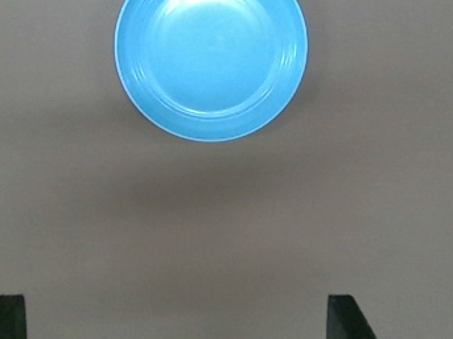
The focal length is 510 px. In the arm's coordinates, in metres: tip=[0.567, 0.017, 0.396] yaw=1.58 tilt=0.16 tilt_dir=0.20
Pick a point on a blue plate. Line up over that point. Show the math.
Blue plate: pixel (210, 33)
Going straight down, the gripper lands at: (189, 81)
Error right in the picture: about 0.024 m
Error up in the picture: about 0.051 m
Picture right, in the arm's axes = (cos(yaw), sin(yaw)) = (cos(1.58), sin(1.58)) = (-0.009, 1.000)
Picture up, in the arm's axes = (-sin(yaw), cos(yaw)) = (-1.000, -0.009)
Move = error right * picture right + error up * picture up = 0.024 * (-0.009, 1.000) + 0.051 * (-1.000, -0.009) = (-0.051, 0.024) m
Target = tip + move = (0.567, 0.017) + (-0.051, 0.024) = (0.516, 0.041) m
Distance to move = sqrt((-0.051)^2 + 0.024^2) = 0.056 m
Lined up to begin with (within 0.02 m)? 0.056 >= 0.02, so no
